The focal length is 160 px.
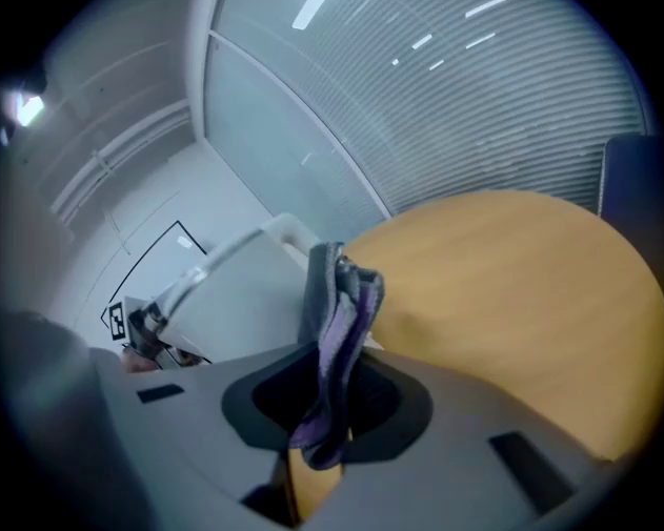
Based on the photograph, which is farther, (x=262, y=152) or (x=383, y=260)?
(x=262, y=152)

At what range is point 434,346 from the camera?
191 millimetres

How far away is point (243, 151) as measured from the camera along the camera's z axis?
988 mm

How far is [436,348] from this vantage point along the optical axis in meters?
0.187

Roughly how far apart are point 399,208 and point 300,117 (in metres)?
0.643

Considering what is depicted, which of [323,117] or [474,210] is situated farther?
[323,117]

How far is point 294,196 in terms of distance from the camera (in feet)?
3.529

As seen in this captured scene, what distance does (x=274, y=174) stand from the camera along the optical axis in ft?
3.294

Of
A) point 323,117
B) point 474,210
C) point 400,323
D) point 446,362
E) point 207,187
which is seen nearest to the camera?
point 446,362

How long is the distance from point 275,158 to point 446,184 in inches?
38.33

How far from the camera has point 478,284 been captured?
0.677 ft

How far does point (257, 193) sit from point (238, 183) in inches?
10.70

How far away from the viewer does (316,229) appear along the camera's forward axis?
123.9 centimetres

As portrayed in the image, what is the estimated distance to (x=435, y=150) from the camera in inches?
16.23

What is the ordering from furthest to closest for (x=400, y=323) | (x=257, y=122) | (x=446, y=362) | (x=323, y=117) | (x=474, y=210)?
(x=257, y=122), (x=323, y=117), (x=474, y=210), (x=400, y=323), (x=446, y=362)

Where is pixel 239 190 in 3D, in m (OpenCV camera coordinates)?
(-0.927, -0.745, 1.372)

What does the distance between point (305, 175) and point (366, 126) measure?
47.5 centimetres

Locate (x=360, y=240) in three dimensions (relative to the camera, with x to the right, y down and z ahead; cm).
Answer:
(13.4, -11.9, 73.5)

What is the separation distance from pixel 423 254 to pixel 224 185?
179.0 cm

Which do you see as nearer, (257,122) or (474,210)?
(474,210)

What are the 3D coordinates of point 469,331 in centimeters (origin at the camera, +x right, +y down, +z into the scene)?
(19.0, 9.2, 16.9)

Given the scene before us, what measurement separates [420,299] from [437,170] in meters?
0.492

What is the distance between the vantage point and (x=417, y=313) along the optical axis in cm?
25.4
